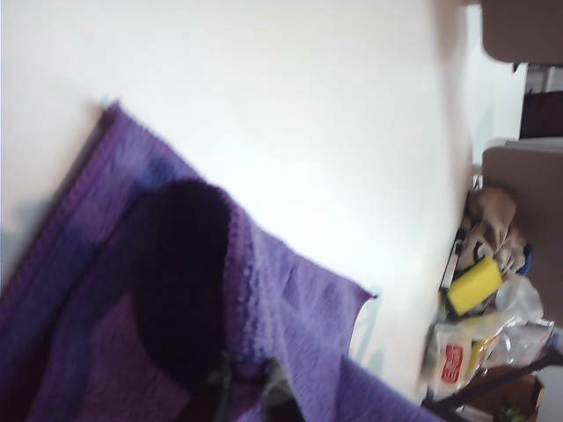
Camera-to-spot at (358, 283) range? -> 35.4 cm
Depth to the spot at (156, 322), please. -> 14.2 cm
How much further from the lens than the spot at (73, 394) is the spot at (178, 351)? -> 2.7 cm
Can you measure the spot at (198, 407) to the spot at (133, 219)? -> 6.8 cm
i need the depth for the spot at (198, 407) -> 7.8 cm
